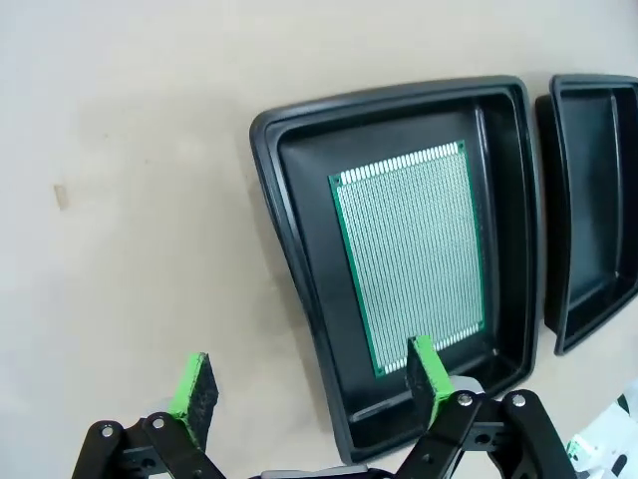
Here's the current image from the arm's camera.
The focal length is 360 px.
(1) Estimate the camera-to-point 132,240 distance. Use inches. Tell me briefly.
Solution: The camera is separated from point 132,240 by 5.9in.
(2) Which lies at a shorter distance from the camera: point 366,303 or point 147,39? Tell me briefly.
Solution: Of point 366,303 and point 147,39, the shallower in depth is point 147,39.
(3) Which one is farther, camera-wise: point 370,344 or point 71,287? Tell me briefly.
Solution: Of point 370,344 and point 71,287, the one with the larger depth is point 370,344.
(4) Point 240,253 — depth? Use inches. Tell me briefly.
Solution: Point 240,253 sits 6.5in from the camera.
